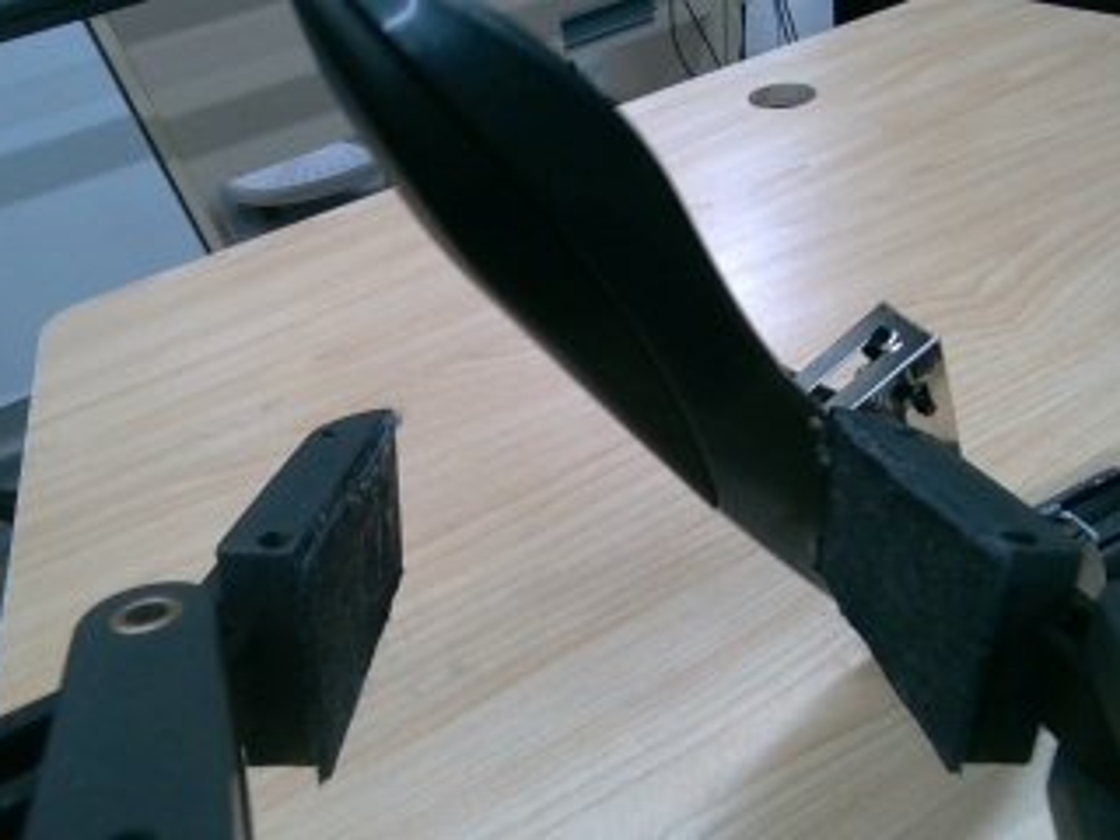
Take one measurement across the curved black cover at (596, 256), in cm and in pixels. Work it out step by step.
Physical span: about 2.5 cm
Edges: (524, 320), (671, 191)
Span in pixels = sqrt((671 - 524)^2 + (320 - 191)^2) = 196 px
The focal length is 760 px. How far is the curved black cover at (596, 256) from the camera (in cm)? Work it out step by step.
Distance from the camera = focal length * physical span / span in pixels = 760 * 2.5 / 196 = 9.7 cm
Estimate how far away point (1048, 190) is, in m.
0.414
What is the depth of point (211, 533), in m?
0.337
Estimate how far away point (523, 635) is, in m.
0.269
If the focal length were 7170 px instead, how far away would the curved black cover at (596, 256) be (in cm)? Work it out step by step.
Distance from the camera = focal length * physical span / span in pixels = 7170 * 2.5 / 196 = 91.5 cm
